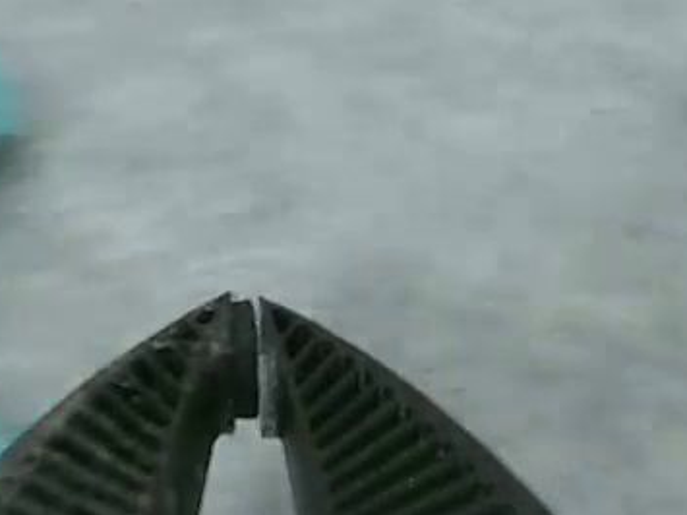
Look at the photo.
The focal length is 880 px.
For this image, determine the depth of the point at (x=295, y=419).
11 cm
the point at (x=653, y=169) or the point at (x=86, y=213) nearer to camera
The point at (x=86, y=213)
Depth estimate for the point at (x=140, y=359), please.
12 cm
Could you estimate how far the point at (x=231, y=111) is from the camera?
17 cm
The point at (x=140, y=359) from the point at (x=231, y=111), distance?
7 cm
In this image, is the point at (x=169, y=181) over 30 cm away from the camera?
No
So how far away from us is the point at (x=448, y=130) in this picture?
19 cm
